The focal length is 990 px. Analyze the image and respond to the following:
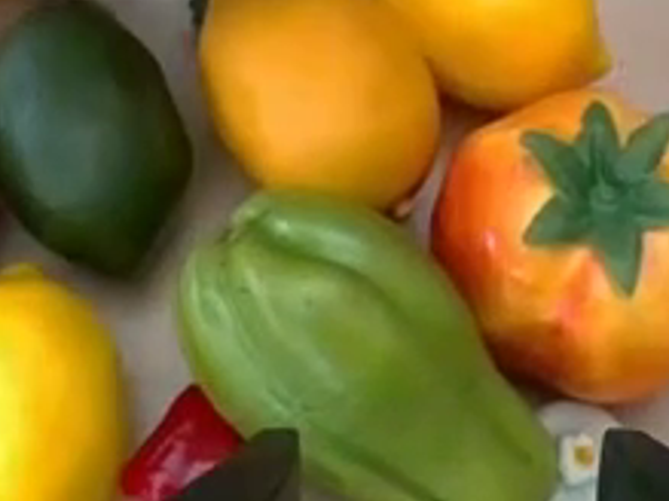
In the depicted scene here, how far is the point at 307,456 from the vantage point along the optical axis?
221mm

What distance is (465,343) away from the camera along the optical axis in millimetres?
224

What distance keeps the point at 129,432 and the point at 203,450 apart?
0.033 m

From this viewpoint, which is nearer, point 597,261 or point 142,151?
point 597,261

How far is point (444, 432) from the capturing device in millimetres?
218

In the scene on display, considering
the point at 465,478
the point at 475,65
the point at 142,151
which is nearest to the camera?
the point at 465,478

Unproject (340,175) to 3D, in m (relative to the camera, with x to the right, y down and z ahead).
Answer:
(0.002, -0.019, 0.251)

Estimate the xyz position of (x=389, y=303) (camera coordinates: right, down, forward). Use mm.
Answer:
(12, 12, 213)

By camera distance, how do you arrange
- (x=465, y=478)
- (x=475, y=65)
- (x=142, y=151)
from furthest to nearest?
(x=475, y=65) → (x=142, y=151) → (x=465, y=478)

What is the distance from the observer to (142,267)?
0.286 m

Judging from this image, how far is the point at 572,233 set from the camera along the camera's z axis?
23.0 centimetres

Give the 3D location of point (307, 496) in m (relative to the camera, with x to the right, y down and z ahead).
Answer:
(-0.007, 0.067, 0.266)

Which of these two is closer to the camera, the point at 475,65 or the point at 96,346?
the point at 96,346

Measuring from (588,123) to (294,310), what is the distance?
8.9 cm

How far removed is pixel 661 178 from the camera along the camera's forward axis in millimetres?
235

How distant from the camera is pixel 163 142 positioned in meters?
0.260

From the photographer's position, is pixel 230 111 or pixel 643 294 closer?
pixel 643 294

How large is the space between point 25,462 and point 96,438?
1.7 cm

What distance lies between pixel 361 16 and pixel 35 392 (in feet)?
0.408

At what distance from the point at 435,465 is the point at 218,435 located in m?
0.058

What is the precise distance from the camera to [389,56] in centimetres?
25.7

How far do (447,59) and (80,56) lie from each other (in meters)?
0.099

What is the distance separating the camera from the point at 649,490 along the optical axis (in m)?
0.087
